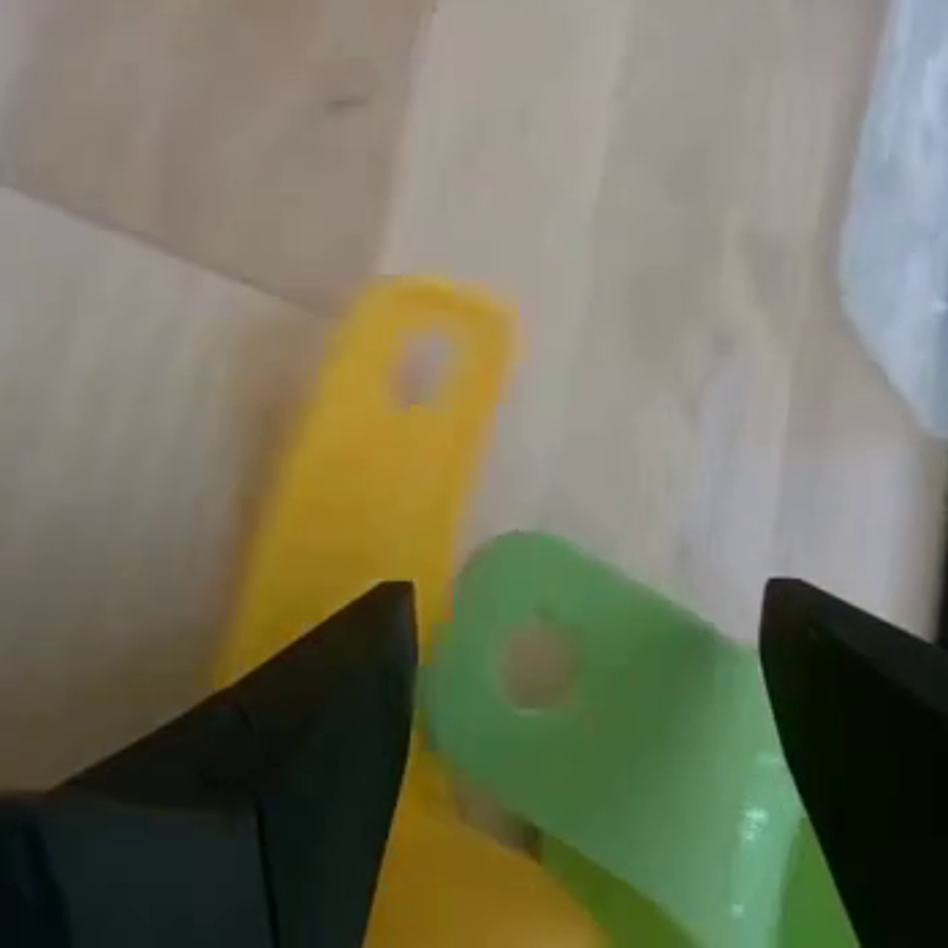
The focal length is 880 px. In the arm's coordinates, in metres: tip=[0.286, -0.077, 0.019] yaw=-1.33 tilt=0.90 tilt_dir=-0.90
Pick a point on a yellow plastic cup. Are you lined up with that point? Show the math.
Yellow plastic cup: at (357, 501)
Going straight down, the gripper lands at: (419, 588)
Gap right in the picture ≈ -0.013 m
Gap up in the picture ≈ 0.014 m
Picture right, in the arm's axes = (cos(yaw), sin(yaw)) = (cos(-1.33), sin(-1.33)) = (0.238, -0.971)
Picture up, in the arm's axes = (-sin(yaw), cos(yaw)) = (0.971, 0.238)
Move = gap right × picture right + gap up × picture up = -0.013 × (0.238, -0.971) + 0.014 × (0.971, 0.238) = (0.011, 0.016) m
New position = tip + move = (0.286, -0.077) + (0.011, 0.016) = (0.297, -0.061) m
Distance to move = √(0.011² + 0.016²) = 0.019 m
Lined up (within 0.02 m)? 0.019 < 0.02, so yes
